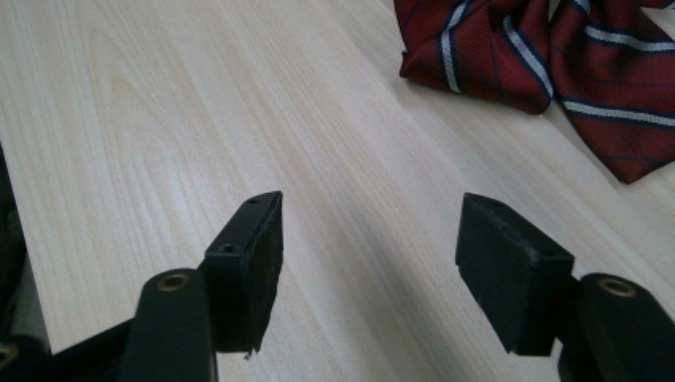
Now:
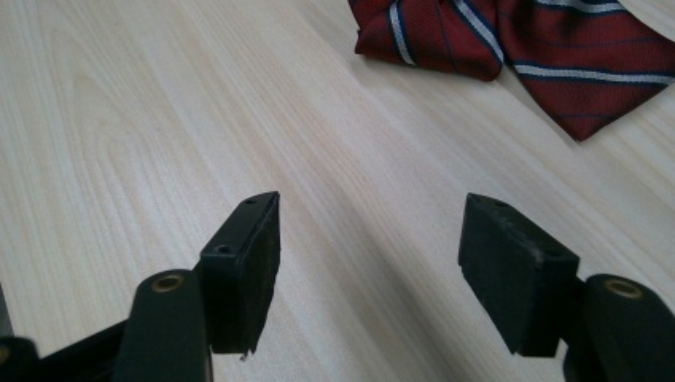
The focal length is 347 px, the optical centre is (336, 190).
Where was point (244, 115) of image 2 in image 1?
[283, 131]
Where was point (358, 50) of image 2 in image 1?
[404, 73]
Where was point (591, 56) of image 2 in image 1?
[643, 97]
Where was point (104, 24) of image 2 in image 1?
[143, 27]
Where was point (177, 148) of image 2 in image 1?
[214, 161]
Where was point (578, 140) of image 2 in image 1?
[625, 183]
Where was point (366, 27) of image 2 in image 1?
[416, 52]
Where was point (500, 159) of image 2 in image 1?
[543, 197]
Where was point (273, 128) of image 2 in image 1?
[312, 147]
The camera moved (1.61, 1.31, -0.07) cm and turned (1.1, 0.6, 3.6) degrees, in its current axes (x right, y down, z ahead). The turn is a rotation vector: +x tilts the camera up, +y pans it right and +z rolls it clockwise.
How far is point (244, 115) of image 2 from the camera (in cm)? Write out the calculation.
Same point in image 1: (283, 131)
Lens distortion: small
Corrected for the turn = (283, 131) rotated by (-1.1, -0.6, -3.6) degrees = (276, 141)
Parallax in x = 276 - 244 = 32 px
Pixels from centre = 276 - 336 = -60 px
Depth = (focal length * move right - pixels from centre * move ahead) / parallax = (347 * 1.61 - (-60) * (-0.07)) / 32 = (558.67 - 4.2) / 32 = 554.47 / 32 = 17.3 cm
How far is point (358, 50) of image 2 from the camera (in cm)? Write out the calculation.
Same point in image 1: (404, 73)
Lens distortion: small
Corrected for the turn = (404, 73) rotated by (-1.1, -0.6, -3.6) degrees = (393, 77)
Parallax in x = 393 - 358 = 35 px
Pixels from centre = 393 - 336 = 57 px
Depth = (focal length * move right - pixels from centre * move ahead) / parallax = (347 * 1.61 - 57 * (-0.07)) / 35 = (558.67 - (-3.99)) / 35 = 562.66 / 35 = 16.1 cm
